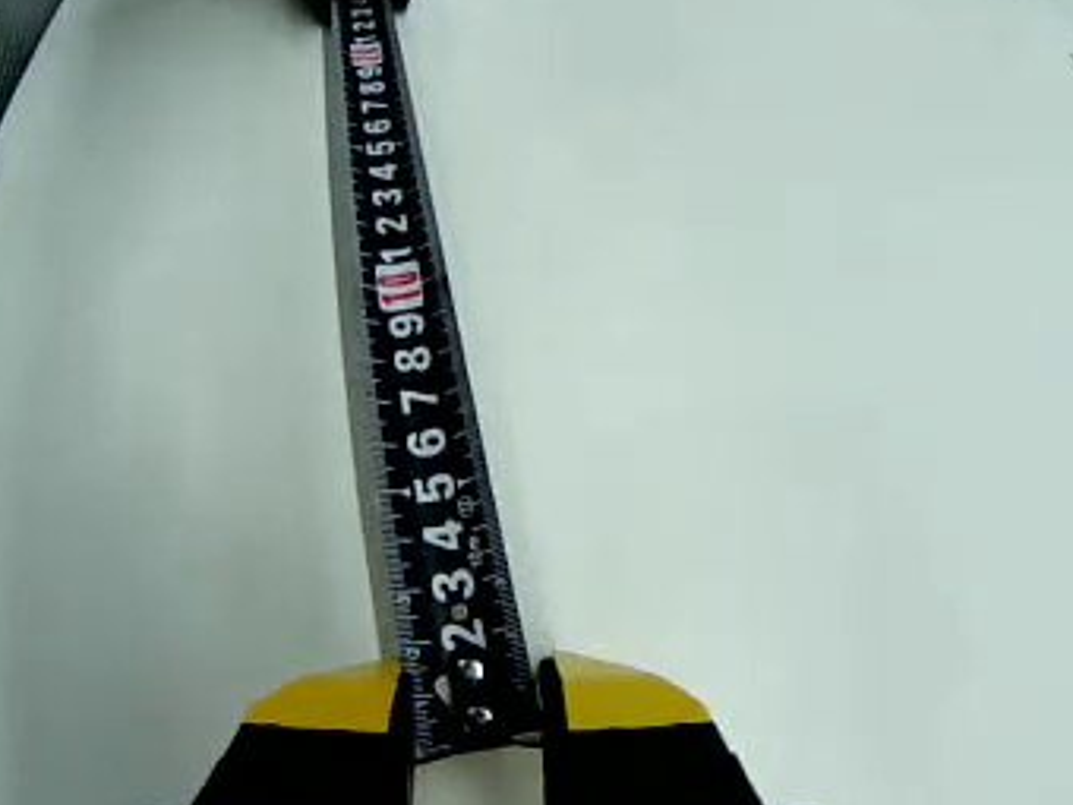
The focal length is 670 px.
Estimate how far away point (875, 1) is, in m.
0.26
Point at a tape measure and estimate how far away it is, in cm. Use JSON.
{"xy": [427, 503], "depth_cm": 13.6}
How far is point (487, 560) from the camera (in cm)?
12.9
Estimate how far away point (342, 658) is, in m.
0.13
